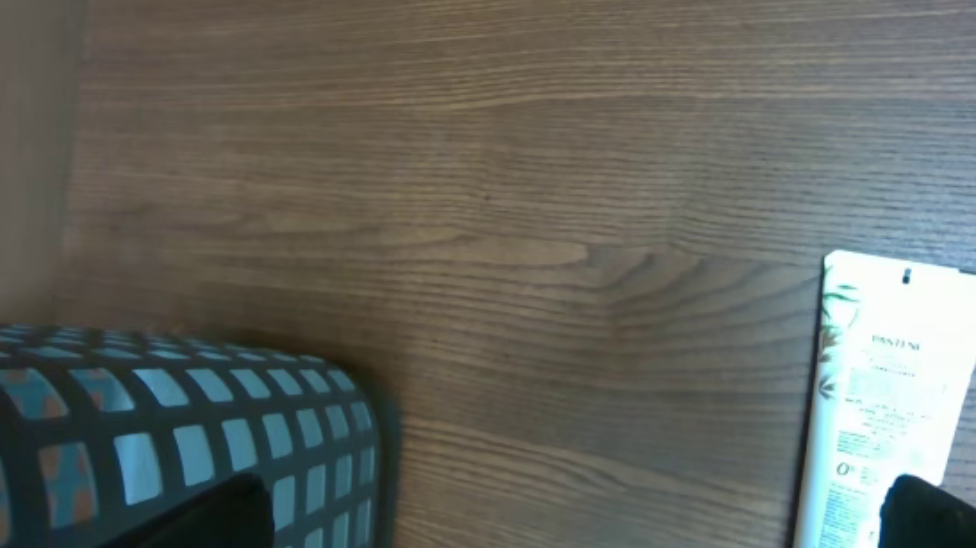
Would you say the white tube is less than 10 cm from the gripper's fingertips? -> no
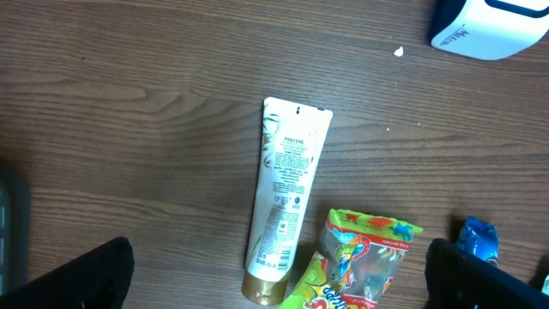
Would you say the tube is less than 10 cm from the gripper's fingertips? -> no
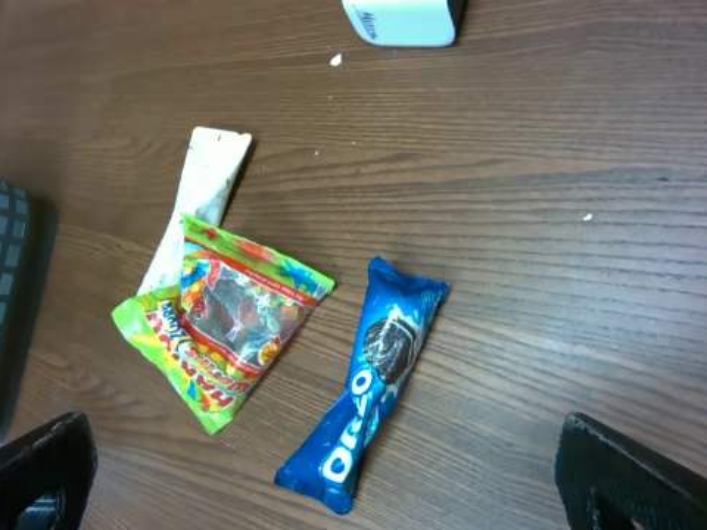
Would you say the white tube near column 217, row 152 is less than 20 cm from the gripper's fingertips? -> no
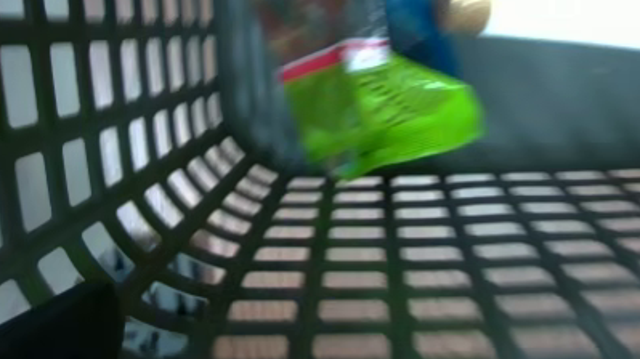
Would you say the basket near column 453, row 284 is less than 8 cm from the gripper's fingertips? -> no
